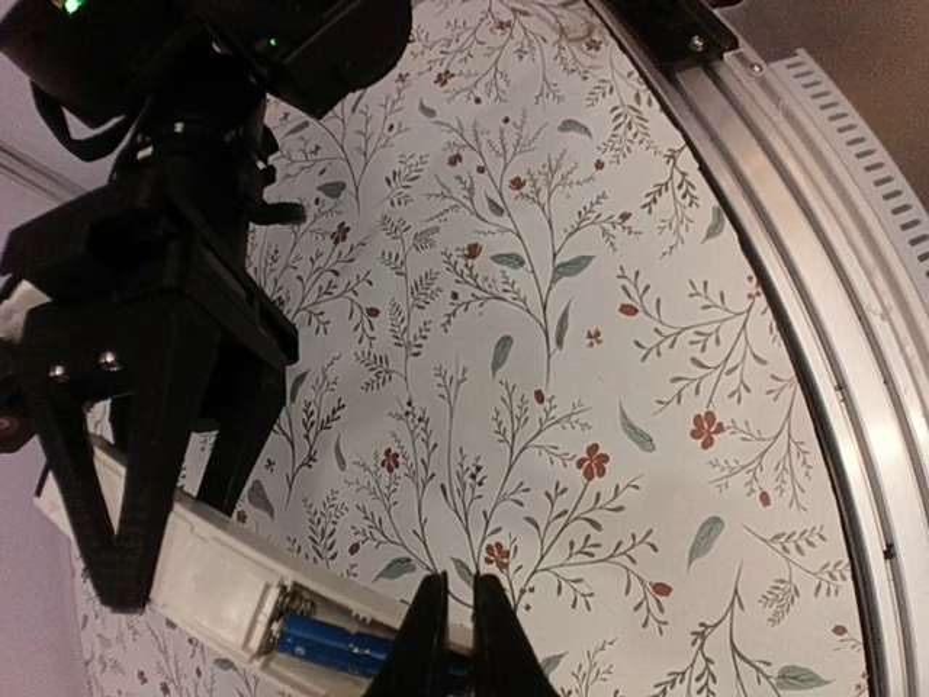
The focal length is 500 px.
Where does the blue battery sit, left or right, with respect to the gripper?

Left

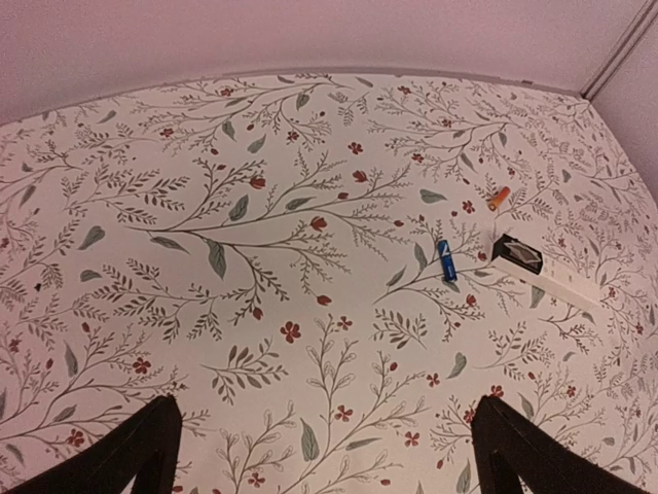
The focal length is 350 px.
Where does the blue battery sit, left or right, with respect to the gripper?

Right

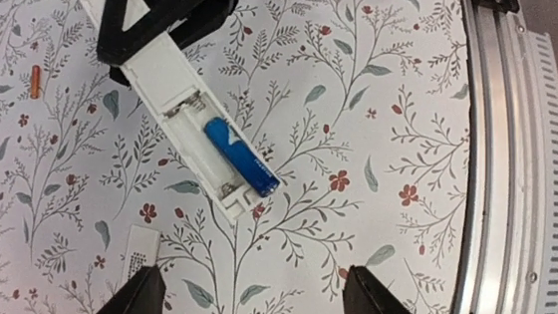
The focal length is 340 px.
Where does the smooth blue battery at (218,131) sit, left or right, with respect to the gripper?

Left

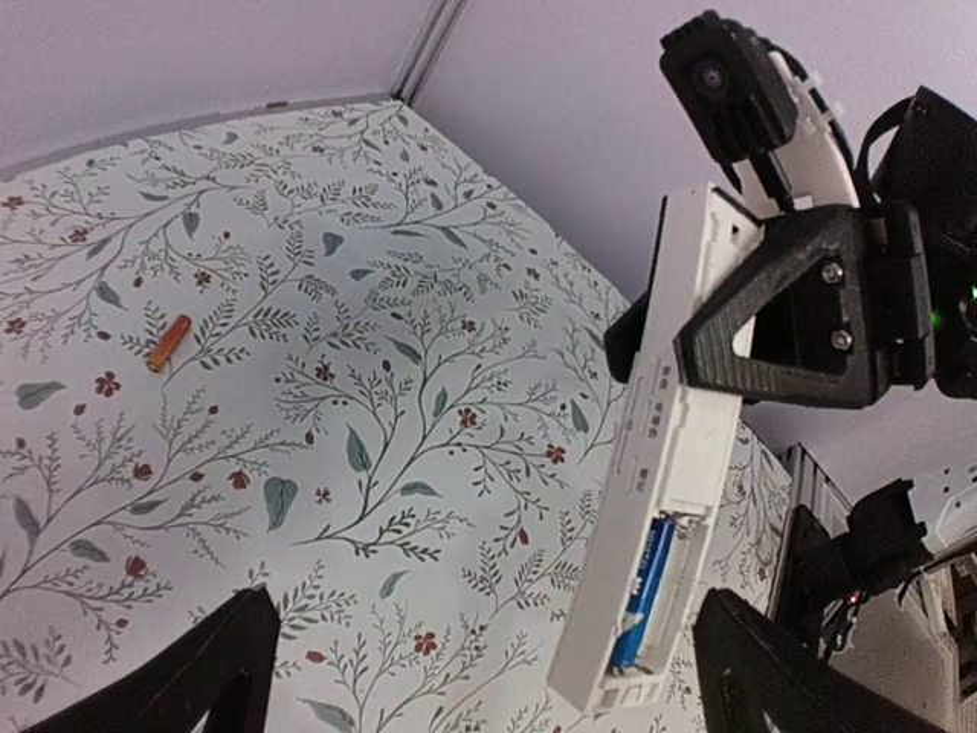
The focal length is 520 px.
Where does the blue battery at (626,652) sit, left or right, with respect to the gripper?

Right

